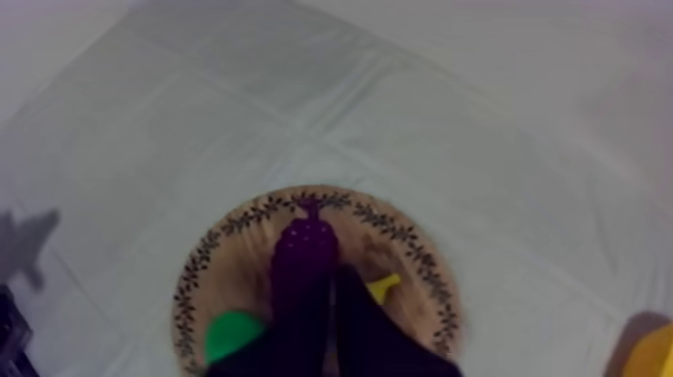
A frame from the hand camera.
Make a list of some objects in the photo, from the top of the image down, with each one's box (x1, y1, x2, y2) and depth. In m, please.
1. round wooden plate: [171, 185, 460, 377]; 0.404 m
2. purple toy grapes: [270, 200, 339, 319]; 0.371 m
3. yellow object: [367, 274, 401, 305]; 0.385 m
4. green toy: [205, 311, 264, 365]; 0.331 m

